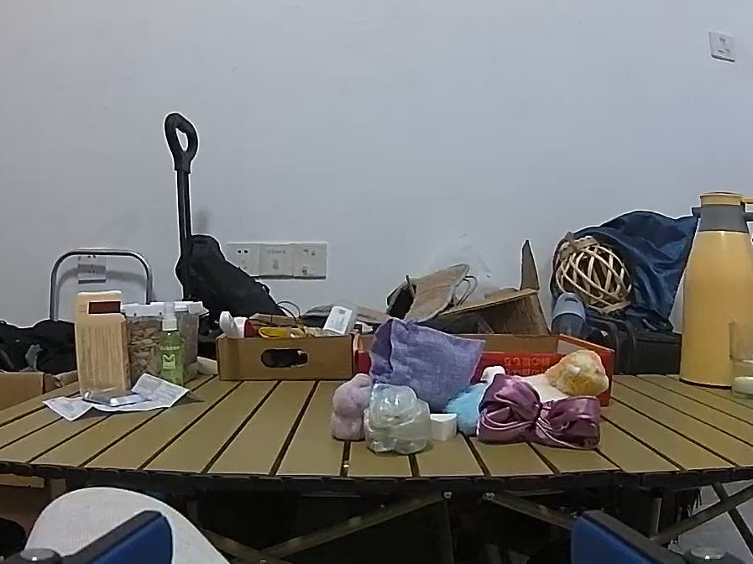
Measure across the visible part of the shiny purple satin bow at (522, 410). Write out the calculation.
Real span ≈ 11.6 cm
Endpoints: (480, 407), (600, 416)
Apparent span = √((600 - 480)² + (416 - 407)²) = 120 px
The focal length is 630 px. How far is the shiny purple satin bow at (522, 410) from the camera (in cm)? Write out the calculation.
Distance = focal length · real span / apparent span = 630 · 11.6 / 120 = 60.9 cm
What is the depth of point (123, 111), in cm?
147.5
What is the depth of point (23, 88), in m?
1.447
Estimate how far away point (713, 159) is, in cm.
151.7
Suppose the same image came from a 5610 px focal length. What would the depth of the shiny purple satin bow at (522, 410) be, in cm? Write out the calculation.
Distance = focal length · real span / apparent span = 5610 · 11.6 / 120 = 542.3 cm
